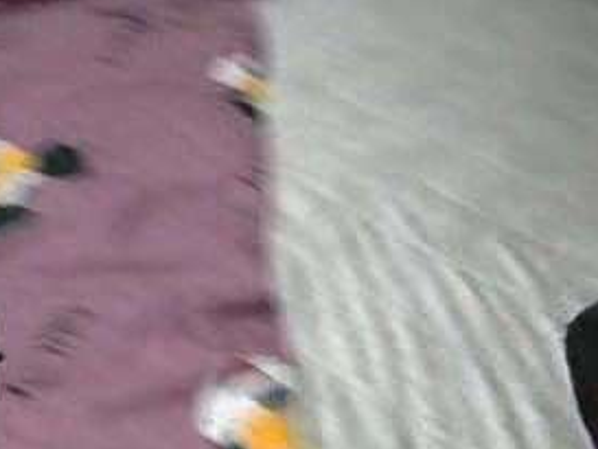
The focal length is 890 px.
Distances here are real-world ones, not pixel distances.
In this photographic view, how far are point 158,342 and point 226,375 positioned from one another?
55 mm

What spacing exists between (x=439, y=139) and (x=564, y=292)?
0.849 ft

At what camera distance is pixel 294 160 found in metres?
0.890

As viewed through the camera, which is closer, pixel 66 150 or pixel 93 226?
pixel 93 226

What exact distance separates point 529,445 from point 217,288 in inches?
9.71

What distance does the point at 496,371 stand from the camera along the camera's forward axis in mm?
683

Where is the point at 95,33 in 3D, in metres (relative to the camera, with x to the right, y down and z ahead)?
(-0.228, -0.212, 0.990)

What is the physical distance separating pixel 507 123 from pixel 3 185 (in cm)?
56.8

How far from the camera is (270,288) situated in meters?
0.687

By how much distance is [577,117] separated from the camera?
1.078 meters

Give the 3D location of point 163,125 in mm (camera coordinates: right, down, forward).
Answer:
(-132, -94, 860)

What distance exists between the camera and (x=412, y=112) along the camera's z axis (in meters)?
1.018

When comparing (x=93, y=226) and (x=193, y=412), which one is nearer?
(x=193, y=412)

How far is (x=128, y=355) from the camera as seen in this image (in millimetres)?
597

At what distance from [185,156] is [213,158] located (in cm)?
2.6

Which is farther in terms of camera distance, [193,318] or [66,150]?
[66,150]

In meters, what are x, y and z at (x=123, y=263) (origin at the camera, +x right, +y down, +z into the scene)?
(-0.136, 0.031, 0.681)

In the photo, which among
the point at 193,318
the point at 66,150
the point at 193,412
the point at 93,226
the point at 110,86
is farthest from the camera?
the point at 110,86

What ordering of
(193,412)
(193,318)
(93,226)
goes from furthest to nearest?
(93,226)
(193,318)
(193,412)

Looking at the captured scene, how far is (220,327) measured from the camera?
635 millimetres

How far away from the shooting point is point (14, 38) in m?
0.955

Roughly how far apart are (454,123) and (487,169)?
3.74 inches

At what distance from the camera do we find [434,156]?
0.943 meters
